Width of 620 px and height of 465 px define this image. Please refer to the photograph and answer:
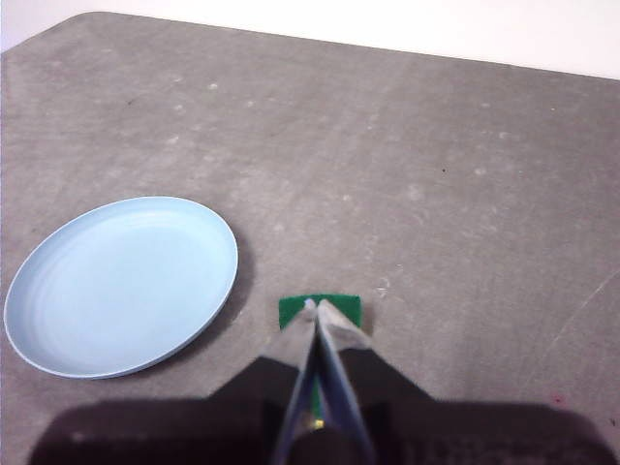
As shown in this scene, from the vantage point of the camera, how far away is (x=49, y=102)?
0.663m

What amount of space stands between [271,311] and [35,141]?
1.435ft

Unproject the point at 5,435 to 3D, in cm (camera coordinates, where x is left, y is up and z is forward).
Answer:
(23.5, -15.4, 32.6)

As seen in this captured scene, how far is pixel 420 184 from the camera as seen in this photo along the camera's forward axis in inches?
19.78

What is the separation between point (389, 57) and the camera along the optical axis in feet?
2.379

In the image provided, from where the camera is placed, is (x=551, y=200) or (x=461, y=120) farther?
(x=461, y=120)

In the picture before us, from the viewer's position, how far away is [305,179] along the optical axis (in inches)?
20.35

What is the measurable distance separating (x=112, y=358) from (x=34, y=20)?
828mm

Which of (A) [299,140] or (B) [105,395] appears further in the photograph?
(A) [299,140]

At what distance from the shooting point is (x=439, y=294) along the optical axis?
39.7cm

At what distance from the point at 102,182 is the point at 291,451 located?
1.693ft

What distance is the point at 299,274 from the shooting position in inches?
16.56

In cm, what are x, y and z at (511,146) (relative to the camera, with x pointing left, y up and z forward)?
(-23.9, 10.5, 54.3)

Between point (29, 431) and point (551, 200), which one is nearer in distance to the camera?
point (29, 431)

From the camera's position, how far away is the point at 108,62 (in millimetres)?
750

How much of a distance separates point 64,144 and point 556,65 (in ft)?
2.344

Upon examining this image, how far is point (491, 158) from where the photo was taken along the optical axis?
0.529 meters
